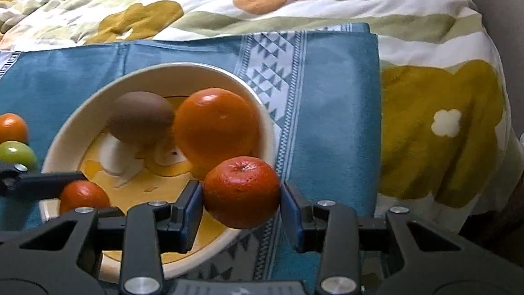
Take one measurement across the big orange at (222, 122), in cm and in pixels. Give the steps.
True size: about 6.5 cm
Opposite edges: (175, 143), (254, 109)
Apparent size = sqrt((254 - 175)^2 + (143 - 109)^2) = 86 px
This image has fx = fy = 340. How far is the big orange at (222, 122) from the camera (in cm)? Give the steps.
Depth = focal length * true size / apparent size = 340 * 6.5 / 86 = 25.7 cm
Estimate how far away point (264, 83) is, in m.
0.32
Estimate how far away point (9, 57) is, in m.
0.49
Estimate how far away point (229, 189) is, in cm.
13.5
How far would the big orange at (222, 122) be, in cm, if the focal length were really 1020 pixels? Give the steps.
Depth = focal length * true size / apparent size = 1020 * 6.5 / 86 = 77.1 cm
